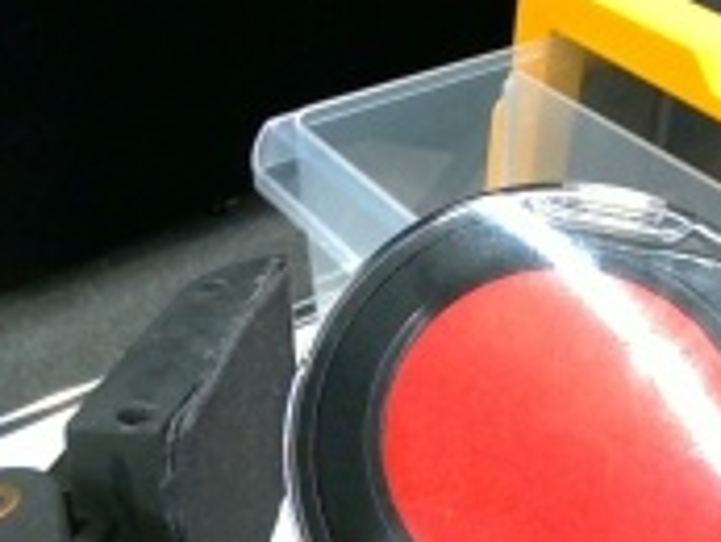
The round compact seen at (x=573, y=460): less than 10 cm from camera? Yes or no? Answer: yes
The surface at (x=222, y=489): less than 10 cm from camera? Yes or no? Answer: yes
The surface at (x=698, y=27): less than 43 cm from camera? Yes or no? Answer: yes
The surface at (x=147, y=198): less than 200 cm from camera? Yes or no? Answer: yes
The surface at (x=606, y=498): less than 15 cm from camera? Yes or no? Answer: yes
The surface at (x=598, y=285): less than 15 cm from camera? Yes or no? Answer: yes
